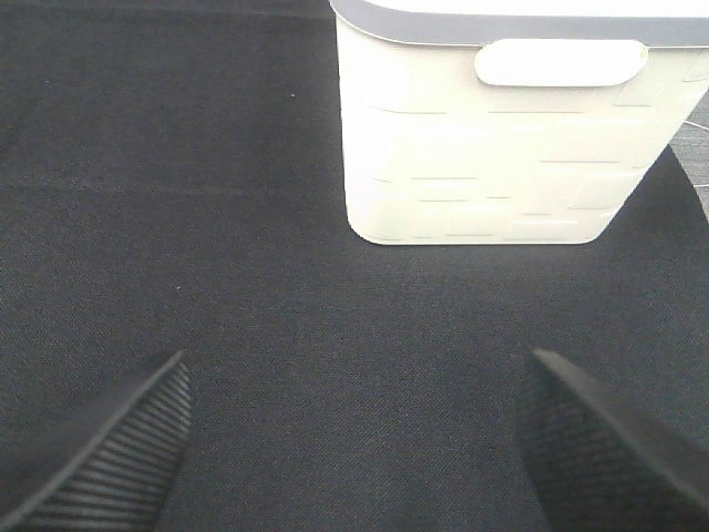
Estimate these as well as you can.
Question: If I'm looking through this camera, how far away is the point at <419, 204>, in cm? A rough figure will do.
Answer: 40 cm.

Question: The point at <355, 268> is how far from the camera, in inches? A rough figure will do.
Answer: 17 in.

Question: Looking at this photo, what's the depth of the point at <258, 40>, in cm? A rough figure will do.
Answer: 63 cm.

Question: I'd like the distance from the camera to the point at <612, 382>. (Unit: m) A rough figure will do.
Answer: 0.39 m.

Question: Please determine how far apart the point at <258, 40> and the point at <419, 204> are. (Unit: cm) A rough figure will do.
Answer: 34 cm.

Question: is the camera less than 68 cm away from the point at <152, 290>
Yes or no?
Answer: Yes.

